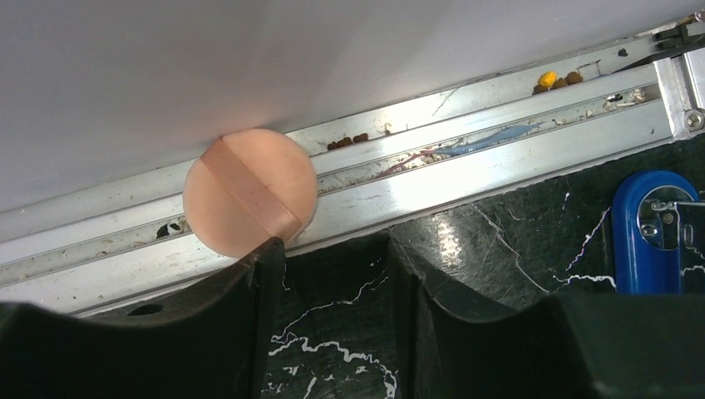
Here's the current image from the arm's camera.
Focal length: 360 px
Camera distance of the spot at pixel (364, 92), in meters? Maybe 0.176 meters.
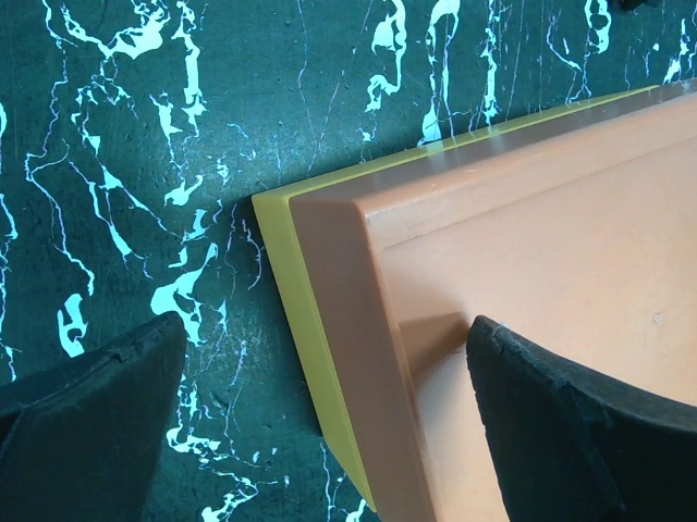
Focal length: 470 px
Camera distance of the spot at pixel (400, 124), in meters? Maybe 0.291 meters.
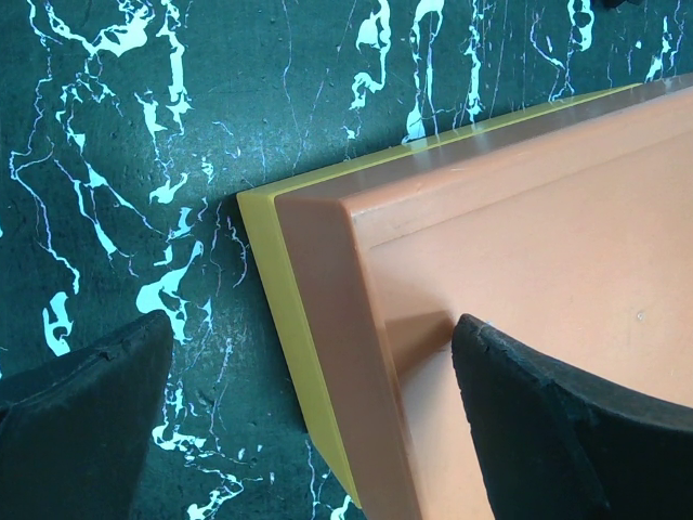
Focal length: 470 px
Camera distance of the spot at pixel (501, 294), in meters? Maybe 0.155 meters.
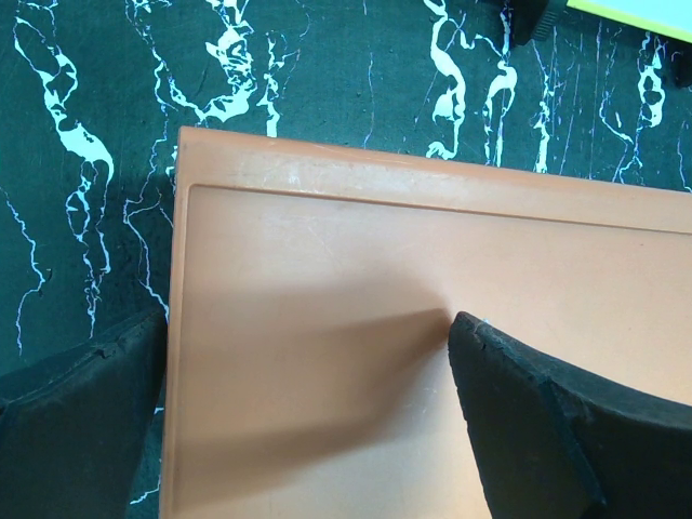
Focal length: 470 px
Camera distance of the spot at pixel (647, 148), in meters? Maybe 0.362 meters.
